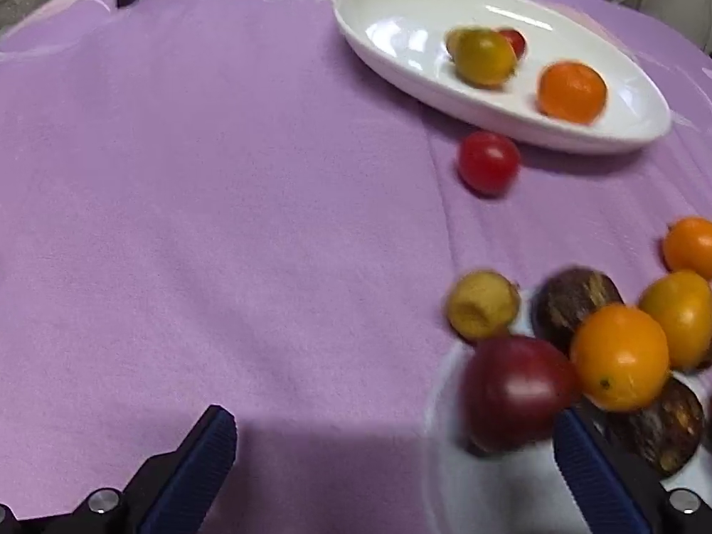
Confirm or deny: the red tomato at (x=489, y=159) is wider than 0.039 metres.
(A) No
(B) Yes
(A) No
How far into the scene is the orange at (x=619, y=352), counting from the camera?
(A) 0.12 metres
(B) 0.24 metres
(A) 0.12 metres
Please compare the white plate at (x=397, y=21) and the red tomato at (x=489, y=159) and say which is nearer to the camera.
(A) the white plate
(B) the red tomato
(B) the red tomato
